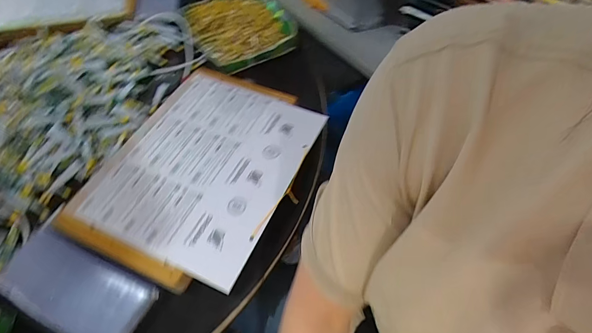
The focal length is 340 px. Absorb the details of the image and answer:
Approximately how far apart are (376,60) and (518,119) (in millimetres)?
646

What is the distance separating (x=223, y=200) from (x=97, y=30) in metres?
0.529

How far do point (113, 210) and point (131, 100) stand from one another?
0.782 ft

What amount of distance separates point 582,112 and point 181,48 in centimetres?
70.7

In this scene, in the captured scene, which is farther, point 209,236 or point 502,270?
point 209,236

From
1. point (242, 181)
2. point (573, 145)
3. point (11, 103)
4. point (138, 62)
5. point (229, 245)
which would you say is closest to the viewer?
point (573, 145)

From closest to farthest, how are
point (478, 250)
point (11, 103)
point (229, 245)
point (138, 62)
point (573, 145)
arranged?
point (573, 145)
point (478, 250)
point (229, 245)
point (11, 103)
point (138, 62)

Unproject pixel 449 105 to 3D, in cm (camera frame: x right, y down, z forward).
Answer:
(7.9, -3.1, 17.6)

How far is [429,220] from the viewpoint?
0.619ft

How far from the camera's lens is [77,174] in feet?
1.820

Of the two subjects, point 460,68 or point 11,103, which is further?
point 11,103

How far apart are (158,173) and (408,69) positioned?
1.483ft

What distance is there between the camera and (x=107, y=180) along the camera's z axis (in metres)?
0.535

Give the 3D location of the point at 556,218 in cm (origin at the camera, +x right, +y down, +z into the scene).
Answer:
(11.4, 2.3, 15.1)

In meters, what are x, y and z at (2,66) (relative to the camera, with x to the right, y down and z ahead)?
(-0.577, -0.196, 0.676)

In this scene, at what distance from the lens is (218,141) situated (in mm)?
562

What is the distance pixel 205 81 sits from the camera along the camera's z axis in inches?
24.54

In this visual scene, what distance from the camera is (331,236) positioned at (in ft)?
0.794

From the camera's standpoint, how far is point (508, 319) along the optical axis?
0.175m

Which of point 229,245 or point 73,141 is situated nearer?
point 229,245

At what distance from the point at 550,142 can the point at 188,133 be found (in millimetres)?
516

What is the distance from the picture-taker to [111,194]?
517 mm

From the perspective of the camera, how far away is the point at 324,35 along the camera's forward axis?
0.735 meters
